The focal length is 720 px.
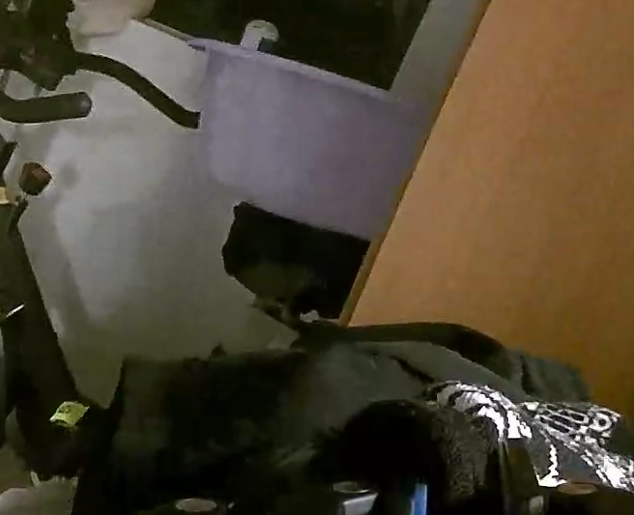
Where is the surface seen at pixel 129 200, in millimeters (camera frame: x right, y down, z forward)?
(-429, -129, 1606)

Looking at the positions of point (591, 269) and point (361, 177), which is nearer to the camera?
point (591, 269)

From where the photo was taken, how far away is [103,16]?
1.53m

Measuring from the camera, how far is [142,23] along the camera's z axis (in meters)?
1.57

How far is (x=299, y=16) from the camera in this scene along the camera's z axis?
1.47m

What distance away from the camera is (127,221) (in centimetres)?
161.6

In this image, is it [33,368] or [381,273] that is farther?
[33,368]

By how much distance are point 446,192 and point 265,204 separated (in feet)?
1.51

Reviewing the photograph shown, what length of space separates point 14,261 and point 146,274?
413 mm

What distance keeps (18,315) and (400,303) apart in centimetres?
93.5

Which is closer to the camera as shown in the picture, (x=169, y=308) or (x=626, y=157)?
(x=626, y=157)

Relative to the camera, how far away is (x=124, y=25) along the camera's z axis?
60.68 inches

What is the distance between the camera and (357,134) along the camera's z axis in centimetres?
85.1

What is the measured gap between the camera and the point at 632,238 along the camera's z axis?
0.48m

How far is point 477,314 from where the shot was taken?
0.54 metres

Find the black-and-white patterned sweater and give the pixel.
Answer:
(560, 447)

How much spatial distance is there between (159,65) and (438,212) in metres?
1.13

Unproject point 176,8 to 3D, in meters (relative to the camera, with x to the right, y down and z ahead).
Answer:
(-0.335, -0.557, 1.552)
